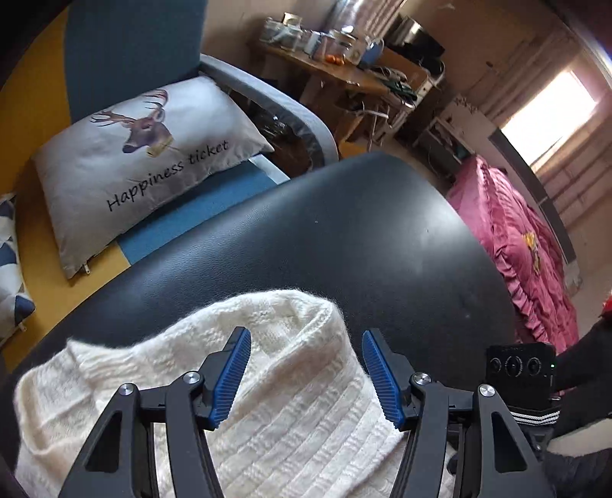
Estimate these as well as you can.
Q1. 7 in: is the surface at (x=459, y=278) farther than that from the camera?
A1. Yes.

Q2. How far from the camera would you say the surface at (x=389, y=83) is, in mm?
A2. 1023 mm.

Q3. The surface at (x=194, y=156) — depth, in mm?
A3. 394 mm.

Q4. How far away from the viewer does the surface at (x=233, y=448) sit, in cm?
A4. 12.3 cm.

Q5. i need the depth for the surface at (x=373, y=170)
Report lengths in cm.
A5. 38.8 cm.

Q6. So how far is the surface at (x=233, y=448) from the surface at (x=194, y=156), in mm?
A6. 472 mm.

